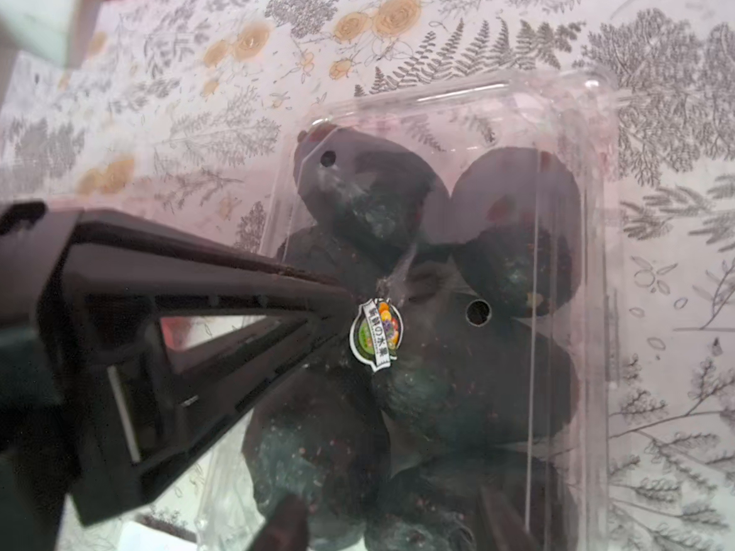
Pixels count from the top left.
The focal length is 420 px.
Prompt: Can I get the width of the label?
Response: 0.7 inches

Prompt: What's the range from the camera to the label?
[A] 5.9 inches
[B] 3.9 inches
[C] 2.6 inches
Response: [A]

